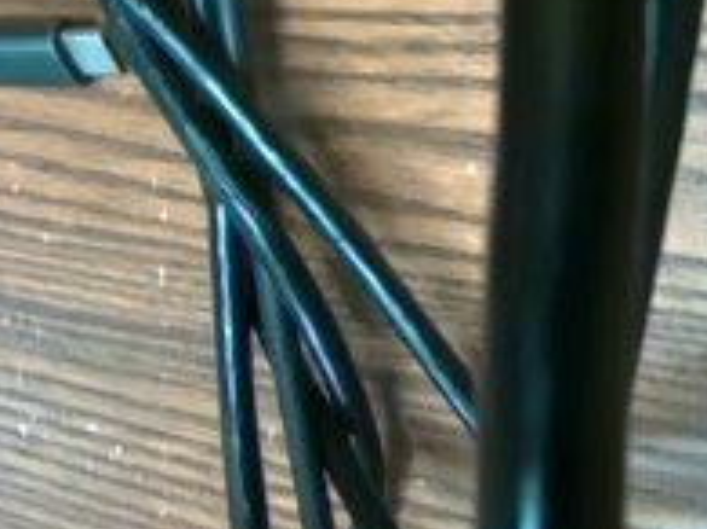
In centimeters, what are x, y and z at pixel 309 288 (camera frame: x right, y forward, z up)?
(-0.5, 16.5, -0.3)

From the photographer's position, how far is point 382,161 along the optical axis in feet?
0.527

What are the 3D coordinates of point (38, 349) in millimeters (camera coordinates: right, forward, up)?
(-52, 211, -14)

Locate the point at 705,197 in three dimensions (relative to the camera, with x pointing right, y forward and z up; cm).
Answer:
(4.2, 13.6, 0.8)

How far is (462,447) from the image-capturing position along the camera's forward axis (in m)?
0.164

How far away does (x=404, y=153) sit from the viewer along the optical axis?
158mm

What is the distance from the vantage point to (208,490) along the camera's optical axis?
196 millimetres

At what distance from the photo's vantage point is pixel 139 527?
20.8 centimetres

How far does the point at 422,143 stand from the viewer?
0.514 ft

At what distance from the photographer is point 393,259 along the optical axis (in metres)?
0.164

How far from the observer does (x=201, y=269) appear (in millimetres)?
185

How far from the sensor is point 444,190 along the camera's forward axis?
0.513ft
